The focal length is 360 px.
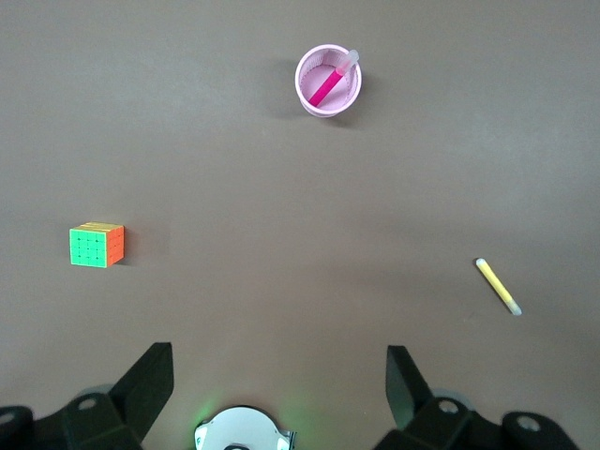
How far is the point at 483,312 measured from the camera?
26.22 inches

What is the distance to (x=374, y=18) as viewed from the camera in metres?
0.560

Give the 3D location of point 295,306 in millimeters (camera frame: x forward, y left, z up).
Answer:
(665, 13, -141)

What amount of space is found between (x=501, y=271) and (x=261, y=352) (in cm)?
46.4

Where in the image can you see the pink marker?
[330, 82]

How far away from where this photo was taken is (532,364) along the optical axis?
2.259 ft

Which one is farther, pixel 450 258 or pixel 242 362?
pixel 242 362

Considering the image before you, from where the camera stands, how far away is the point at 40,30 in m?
0.567

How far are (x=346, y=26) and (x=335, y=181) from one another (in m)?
0.241

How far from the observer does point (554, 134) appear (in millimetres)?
597

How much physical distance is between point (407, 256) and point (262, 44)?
42.6 cm

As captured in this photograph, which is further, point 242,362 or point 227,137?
point 242,362

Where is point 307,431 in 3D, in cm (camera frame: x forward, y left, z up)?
(72.4, -1.0, -40.6)

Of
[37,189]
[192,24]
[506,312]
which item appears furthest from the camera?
[506,312]

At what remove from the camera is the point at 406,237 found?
2.085 ft

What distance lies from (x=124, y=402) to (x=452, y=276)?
62.9cm

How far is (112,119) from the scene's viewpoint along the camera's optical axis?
595 mm

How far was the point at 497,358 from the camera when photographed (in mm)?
686
